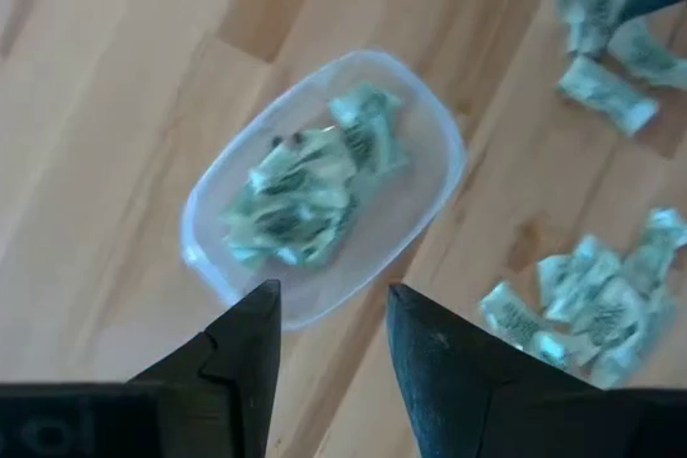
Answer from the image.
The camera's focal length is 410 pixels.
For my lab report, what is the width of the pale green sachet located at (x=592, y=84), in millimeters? Approximately 23 mm
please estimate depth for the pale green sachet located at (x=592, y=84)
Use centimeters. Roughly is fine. Approximately 26 cm
